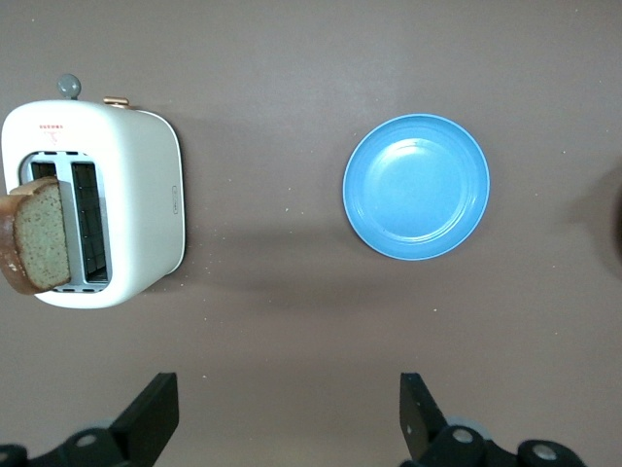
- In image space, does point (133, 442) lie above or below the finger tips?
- below
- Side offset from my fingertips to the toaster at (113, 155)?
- 19.3 cm left
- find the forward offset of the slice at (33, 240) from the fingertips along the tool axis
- 19.2 cm
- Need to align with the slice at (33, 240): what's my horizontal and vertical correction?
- 25.5 cm left, 4.3 cm up
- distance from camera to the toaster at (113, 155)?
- 37.8 cm
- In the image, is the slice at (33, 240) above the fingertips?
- yes
